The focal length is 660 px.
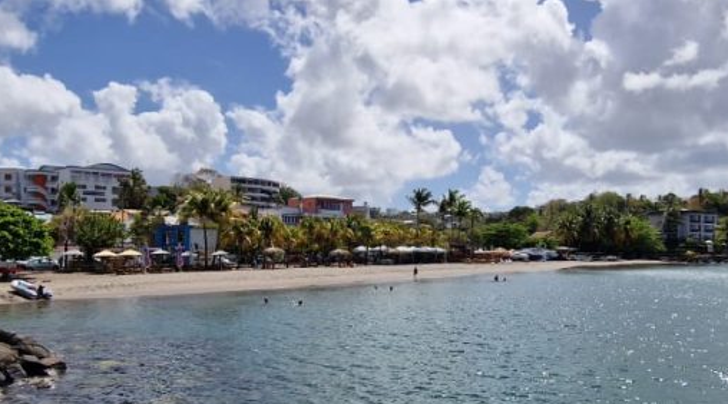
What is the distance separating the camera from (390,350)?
3068 cm

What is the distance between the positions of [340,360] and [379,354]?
2.25 meters

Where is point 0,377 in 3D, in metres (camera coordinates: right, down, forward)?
(-11.91, 5.83, 22.30)

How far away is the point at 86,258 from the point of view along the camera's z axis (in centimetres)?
7762

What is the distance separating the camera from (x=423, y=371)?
83.5 feet

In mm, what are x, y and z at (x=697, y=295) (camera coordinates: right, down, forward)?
(31011, 8768, 59661)

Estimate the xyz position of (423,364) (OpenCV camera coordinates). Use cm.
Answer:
(249, 675, 2700)

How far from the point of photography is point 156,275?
6898 cm

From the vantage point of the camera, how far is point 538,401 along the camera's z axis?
20271mm

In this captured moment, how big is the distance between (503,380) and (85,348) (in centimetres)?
1896

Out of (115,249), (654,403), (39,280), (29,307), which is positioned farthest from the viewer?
(115,249)

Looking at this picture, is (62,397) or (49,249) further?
(49,249)

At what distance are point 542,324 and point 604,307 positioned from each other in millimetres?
12691

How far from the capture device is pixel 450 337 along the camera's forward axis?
34.8m

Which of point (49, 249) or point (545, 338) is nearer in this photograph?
point (545, 338)

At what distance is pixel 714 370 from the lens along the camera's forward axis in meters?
25.1

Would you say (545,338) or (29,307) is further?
(29,307)

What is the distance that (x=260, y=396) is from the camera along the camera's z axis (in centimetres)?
2170

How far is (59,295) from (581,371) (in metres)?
43.6

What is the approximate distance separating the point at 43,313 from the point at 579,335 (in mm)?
34023

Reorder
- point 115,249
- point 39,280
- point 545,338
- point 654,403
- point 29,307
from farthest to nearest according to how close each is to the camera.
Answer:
point 115,249, point 39,280, point 29,307, point 545,338, point 654,403

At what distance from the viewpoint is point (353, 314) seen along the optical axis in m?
45.5

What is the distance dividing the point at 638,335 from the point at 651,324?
5.62 m
